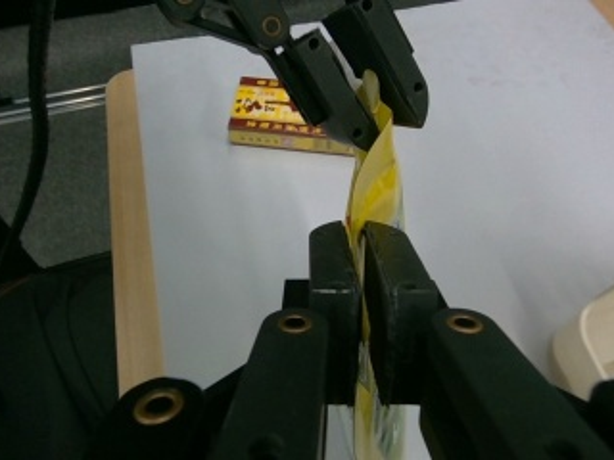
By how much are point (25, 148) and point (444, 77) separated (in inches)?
46.86

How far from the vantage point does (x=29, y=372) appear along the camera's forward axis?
35.3 cm

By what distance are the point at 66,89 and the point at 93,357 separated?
116.5 cm

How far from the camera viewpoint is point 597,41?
16.74 inches

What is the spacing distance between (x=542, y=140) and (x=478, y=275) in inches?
5.98

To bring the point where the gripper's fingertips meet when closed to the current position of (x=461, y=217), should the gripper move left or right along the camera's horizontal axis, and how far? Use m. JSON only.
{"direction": "right", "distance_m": 0.112}

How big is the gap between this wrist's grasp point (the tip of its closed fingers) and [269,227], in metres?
0.219

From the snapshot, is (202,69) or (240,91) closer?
(240,91)

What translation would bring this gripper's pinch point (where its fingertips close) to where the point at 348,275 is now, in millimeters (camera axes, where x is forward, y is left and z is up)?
(-29, 3, -2)

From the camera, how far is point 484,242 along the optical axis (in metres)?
0.320

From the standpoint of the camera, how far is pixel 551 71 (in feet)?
1.331

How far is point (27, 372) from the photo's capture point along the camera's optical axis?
353 mm

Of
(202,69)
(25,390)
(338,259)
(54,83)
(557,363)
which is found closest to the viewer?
(338,259)

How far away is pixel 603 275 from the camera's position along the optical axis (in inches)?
12.03

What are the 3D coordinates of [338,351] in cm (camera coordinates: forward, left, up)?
(7.8, -0.6, -2.3)

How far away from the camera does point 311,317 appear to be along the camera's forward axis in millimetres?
72

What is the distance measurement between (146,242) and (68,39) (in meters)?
1.358

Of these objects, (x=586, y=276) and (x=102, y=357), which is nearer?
(x=586, y=276)

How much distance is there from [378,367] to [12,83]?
1.565 metres

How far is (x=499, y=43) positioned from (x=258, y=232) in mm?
324

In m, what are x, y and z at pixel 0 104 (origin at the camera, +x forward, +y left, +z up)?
(1.219, 0.884, 0.364)

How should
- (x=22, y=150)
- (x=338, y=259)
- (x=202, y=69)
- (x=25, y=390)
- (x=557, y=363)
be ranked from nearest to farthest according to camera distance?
(x=338, y=259) → (x=557, y=363) → (x=25, y=390) → (x=202, y=69) → (x=22, y=150)

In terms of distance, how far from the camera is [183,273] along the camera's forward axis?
311 millimetres

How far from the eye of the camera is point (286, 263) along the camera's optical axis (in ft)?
1.027

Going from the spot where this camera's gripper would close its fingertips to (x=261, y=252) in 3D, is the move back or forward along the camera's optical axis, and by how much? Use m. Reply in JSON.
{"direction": "forward", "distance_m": 0.206}

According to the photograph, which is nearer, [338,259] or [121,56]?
[338,259]

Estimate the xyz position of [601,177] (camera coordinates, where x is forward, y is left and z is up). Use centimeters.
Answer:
(34.7, -25.1, 4.5)
